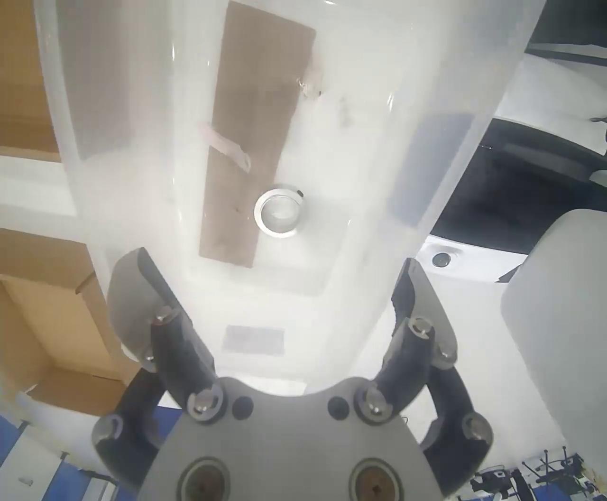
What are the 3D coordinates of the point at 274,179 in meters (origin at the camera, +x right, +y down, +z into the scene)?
(-0.018, -0.065, 0.207)

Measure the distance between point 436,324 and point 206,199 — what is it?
208 millimetres

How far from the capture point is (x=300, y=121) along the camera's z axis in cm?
18.1

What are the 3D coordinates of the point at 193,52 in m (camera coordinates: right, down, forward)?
(-0.074, -0.145, 0.157)

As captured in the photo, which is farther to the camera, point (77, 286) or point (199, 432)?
point (77, 286)

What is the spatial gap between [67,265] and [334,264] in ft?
0.911

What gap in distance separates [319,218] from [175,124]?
0.495ft

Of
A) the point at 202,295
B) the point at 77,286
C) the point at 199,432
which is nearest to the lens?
the point at 199,432

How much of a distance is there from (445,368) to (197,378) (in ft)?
0.273

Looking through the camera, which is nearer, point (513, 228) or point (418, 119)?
point (418, 119)

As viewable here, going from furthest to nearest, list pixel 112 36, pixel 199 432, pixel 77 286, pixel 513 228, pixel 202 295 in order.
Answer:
pixel 513 228 → pixel 202 295 → pixel 77 286 → pixel 112 36 → pixel 199 432

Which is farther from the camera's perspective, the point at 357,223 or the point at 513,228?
the point at 513,228

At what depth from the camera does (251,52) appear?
0.157 meters

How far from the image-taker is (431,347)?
7.5 centimetres

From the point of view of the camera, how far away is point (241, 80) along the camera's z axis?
0.548 ft

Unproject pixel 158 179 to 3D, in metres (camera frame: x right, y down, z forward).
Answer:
(-0.127, -0.067, 0.209)

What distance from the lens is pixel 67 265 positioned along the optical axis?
0.217 meters

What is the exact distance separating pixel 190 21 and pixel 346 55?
113mm

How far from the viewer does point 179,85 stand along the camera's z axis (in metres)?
0.169

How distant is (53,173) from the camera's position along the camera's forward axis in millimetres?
206

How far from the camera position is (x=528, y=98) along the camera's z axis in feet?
1.463

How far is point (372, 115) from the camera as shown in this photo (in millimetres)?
178

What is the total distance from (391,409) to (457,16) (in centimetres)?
23.8
